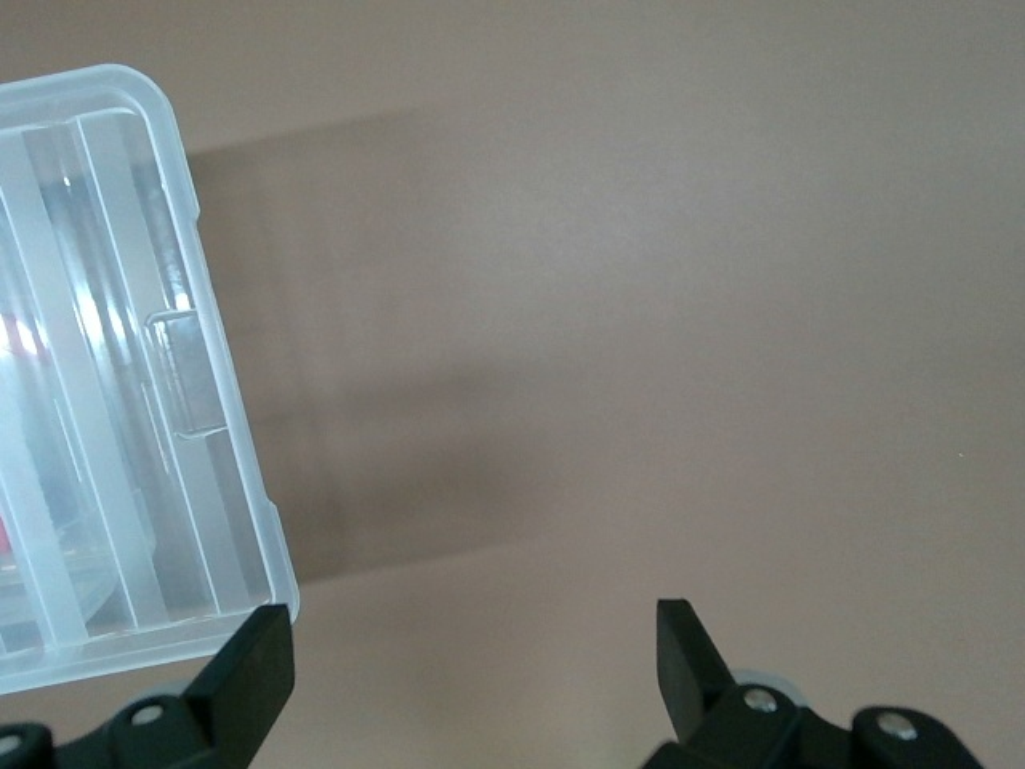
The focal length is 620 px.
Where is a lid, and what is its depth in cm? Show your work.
Position in the image: (112, 367)
Edges: (43, 78), (153, 663)
Apparent span = √((153 − 43)² + (663 − 78)²) = 595 px
True span ≈ 40.3 cm
Depth = focal length × true span / apparent span = 620 × 40.3 / 595 = 42.0 cm
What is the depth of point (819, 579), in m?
0.620
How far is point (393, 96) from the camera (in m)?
0.557
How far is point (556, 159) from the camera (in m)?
0.564
